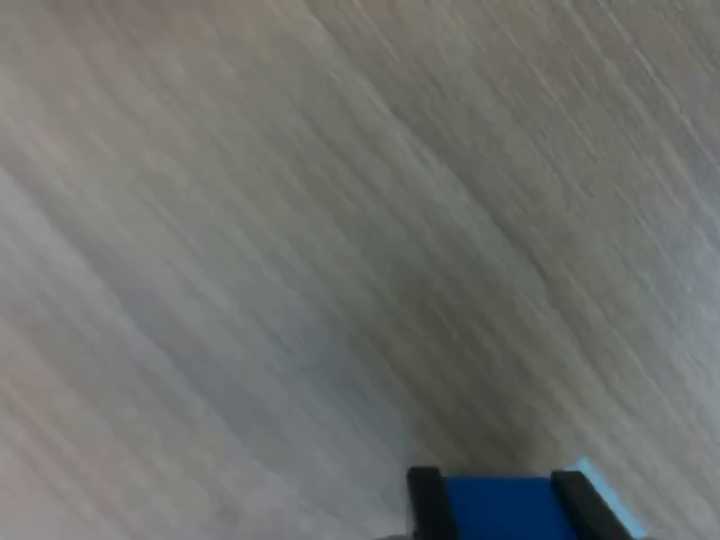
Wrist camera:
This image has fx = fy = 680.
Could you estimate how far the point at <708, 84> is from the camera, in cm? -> 14.2 centimetres.
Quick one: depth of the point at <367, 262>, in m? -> 0.160 metres.
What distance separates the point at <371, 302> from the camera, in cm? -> 16.2 centimetres.
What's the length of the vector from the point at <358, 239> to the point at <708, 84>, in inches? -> 3.1 inches.
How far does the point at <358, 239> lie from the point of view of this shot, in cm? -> 15.8 centimetres.
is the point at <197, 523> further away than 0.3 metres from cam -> No.
